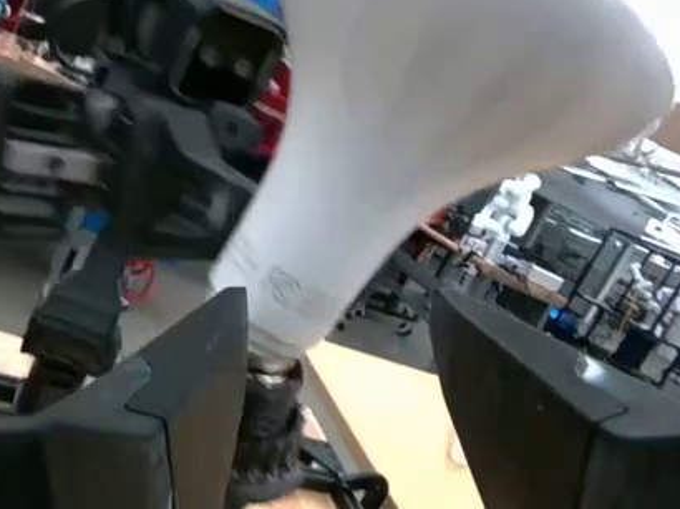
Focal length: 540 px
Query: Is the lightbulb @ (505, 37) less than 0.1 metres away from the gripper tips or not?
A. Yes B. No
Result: A. Yes
